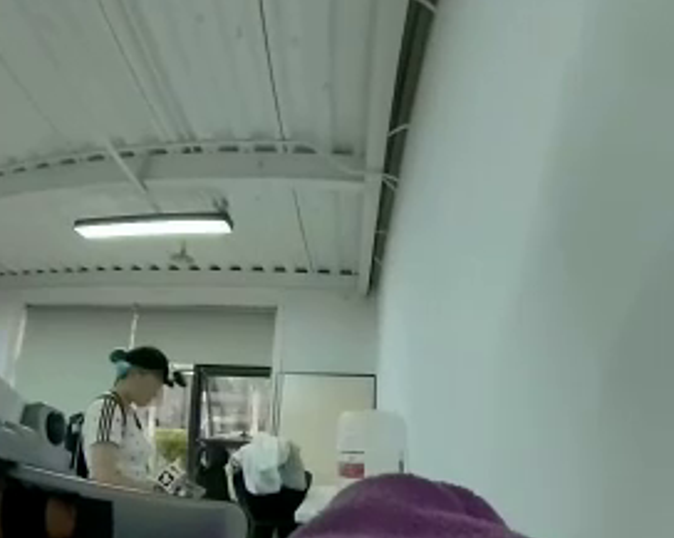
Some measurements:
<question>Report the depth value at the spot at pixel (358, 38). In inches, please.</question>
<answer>about 64.3in</answer>
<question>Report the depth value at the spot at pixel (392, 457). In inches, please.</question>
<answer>about 48.7in</answer>
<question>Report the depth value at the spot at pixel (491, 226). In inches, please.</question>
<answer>about 22.3in</answer>
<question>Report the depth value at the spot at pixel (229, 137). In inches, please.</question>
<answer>about 91.0in</answer>
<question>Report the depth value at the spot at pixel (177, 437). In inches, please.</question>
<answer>about 154.8in</answer>
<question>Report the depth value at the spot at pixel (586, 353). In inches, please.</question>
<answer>about 10.6in</answer>
